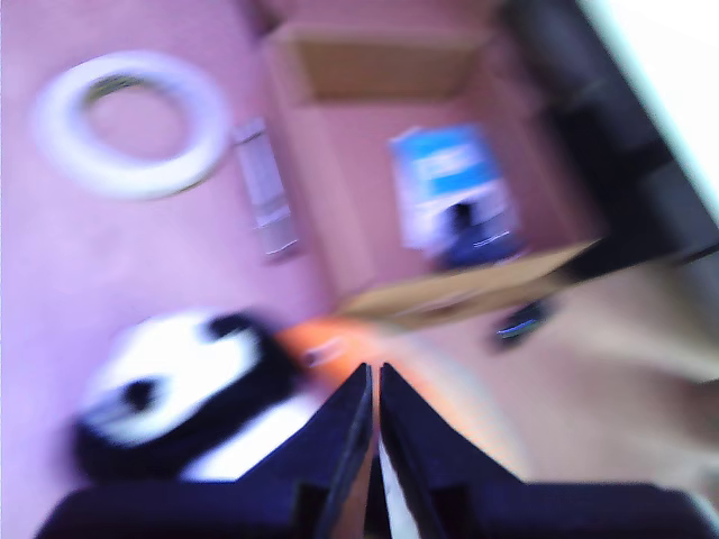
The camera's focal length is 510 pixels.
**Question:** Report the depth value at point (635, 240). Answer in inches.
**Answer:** 20.5

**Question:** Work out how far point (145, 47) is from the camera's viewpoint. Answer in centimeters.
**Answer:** 40.8

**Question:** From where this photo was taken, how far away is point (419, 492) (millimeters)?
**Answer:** 79

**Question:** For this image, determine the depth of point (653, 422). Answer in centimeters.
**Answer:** 44.2

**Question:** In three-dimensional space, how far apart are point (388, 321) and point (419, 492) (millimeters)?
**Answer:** 302

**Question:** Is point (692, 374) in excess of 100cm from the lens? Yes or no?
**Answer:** no

